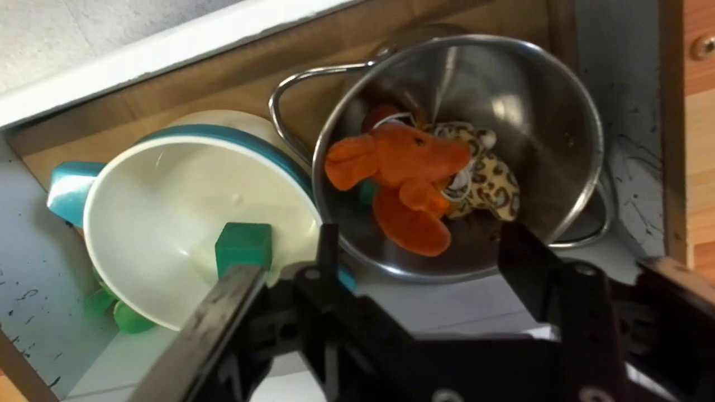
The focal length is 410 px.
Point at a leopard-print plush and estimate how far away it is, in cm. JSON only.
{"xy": [492, 196], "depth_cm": 22.0}
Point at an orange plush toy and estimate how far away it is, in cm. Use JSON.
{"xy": [408, 159], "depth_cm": 19.1}
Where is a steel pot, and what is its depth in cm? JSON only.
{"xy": [485, 80], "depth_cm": 20.5}
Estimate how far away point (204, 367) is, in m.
0.08
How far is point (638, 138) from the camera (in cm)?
16.9
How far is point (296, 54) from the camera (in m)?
0.22
